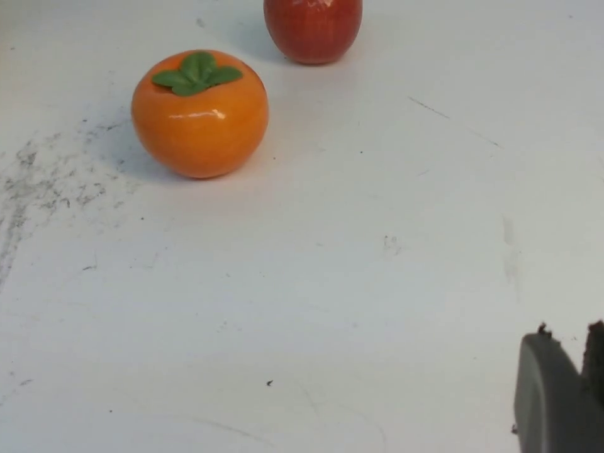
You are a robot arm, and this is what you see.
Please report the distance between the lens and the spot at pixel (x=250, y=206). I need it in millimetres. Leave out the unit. 345
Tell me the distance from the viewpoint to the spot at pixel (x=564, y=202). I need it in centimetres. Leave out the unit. 32.8
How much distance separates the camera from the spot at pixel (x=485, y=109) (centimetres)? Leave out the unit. 41.0
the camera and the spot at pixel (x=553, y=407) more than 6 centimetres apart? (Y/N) Y
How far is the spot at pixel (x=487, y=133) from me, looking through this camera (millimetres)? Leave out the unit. 387
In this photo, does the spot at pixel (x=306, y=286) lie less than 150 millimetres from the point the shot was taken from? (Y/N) N
